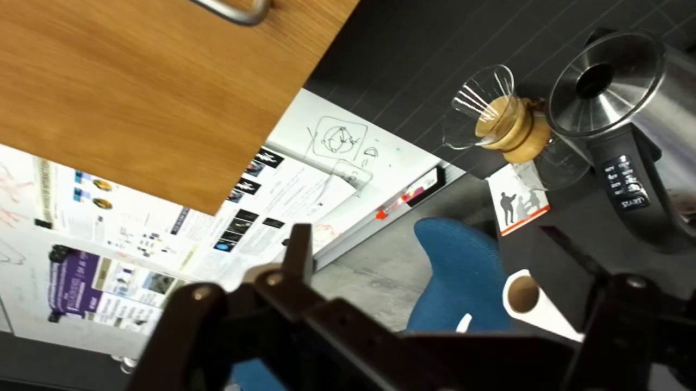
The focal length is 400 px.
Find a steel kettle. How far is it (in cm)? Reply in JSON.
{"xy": [622, 99], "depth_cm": 37.3}
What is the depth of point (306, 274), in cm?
13.0
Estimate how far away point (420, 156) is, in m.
1.069
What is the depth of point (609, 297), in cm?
10.2
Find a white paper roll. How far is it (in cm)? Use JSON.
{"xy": [528, 304], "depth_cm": 43.1}
